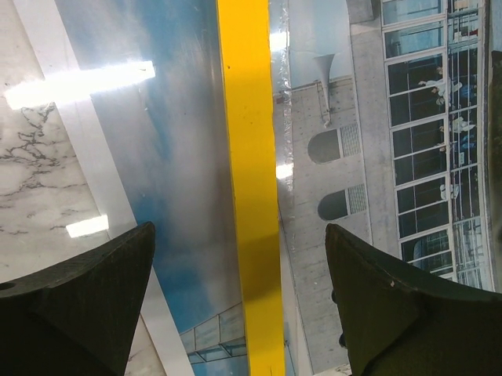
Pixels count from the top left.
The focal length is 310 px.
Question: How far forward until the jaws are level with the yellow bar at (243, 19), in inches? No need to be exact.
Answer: 2 inches

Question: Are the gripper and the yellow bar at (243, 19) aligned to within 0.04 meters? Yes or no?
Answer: no

